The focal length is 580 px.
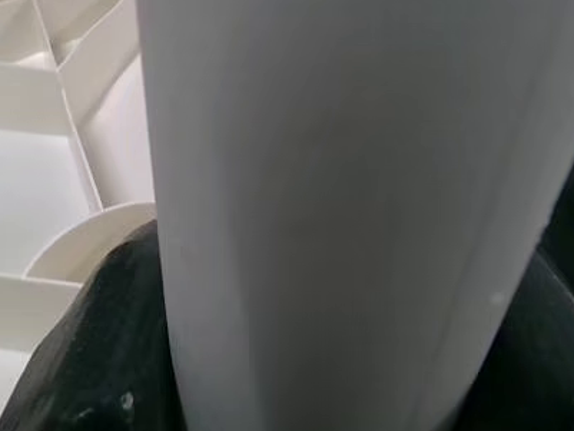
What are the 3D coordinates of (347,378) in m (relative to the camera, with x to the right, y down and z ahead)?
(0.006, 0.015, 0.056)

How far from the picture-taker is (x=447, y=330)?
0.180 feet

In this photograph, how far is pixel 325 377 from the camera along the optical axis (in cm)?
5.6

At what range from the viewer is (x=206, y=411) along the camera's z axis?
0.062 metres

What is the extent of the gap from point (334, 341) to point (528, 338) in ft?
0.067

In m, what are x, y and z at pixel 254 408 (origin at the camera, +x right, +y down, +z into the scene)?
(-0.003, 0.019, 0.059)

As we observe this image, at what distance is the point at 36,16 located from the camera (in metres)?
0.339

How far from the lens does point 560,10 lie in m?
0.046

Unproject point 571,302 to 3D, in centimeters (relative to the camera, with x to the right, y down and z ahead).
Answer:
(3.0, 0.9, 6.4)

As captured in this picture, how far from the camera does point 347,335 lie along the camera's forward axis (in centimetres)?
5.3

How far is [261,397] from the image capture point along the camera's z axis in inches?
2.30

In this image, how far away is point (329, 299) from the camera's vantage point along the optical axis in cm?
5.2

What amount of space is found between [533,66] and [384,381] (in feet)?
0.102

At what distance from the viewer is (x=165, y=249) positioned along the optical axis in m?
0.056

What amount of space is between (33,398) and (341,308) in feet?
0.103

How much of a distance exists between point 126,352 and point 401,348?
26 millimetres
